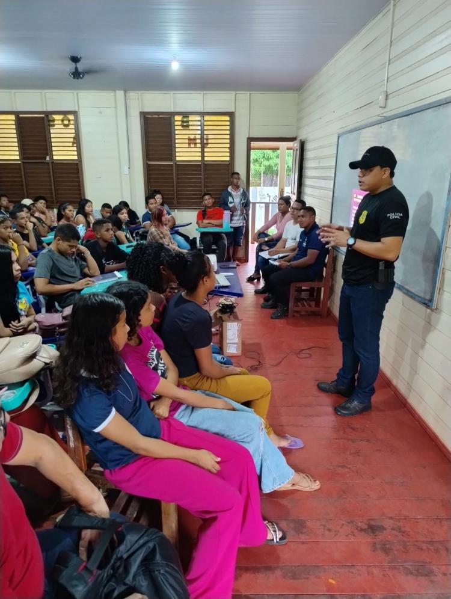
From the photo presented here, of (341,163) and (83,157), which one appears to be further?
(83,157)

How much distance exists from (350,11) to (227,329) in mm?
2670

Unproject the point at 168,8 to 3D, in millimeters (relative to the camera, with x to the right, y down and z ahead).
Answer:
(-440, -2252, 2941)

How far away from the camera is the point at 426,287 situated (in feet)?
7.65

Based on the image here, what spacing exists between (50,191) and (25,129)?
104cm

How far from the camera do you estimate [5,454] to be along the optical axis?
1.03m

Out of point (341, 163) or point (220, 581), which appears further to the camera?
point (341, 163)

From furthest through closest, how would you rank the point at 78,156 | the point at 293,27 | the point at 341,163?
1. the point at 78,156
2. the point at 341,163
3. the point at 293,27

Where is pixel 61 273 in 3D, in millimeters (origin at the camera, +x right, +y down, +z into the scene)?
(-1291, -205, 2980)

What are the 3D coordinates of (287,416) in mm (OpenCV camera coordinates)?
(408, 768, 2492)

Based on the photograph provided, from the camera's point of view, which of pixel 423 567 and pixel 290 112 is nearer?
pixel 423 567

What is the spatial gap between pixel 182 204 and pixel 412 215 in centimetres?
485

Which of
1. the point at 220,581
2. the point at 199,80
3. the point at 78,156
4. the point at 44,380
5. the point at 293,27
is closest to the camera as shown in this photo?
the point at 220,581

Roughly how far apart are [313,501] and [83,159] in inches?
253

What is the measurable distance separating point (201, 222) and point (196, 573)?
5.33 metres

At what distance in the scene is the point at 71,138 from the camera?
21.0 feet

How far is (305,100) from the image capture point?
5672 millimetres

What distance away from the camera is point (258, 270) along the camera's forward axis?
569cm

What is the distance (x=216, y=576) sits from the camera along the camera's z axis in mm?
1306

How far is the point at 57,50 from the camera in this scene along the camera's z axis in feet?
13.1

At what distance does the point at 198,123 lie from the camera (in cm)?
636

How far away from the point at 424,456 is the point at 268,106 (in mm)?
5812

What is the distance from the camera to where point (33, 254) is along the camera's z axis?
4441 mm
